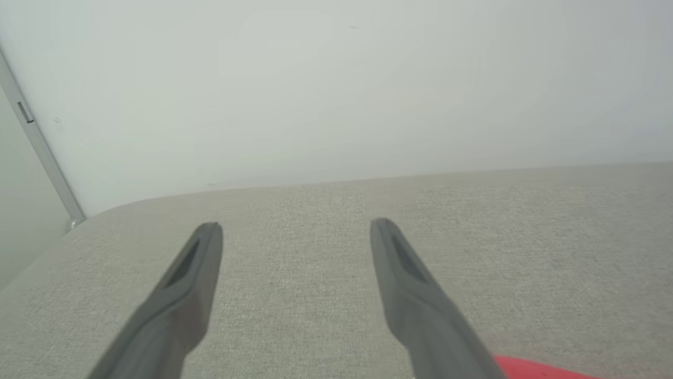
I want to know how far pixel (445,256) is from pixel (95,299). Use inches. 11.8 in
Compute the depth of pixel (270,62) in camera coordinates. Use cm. 56.7 cm
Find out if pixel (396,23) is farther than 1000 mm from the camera No
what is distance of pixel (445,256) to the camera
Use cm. 30.4 cm
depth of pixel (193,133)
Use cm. 63.1 cm
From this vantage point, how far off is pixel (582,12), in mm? 513 mm
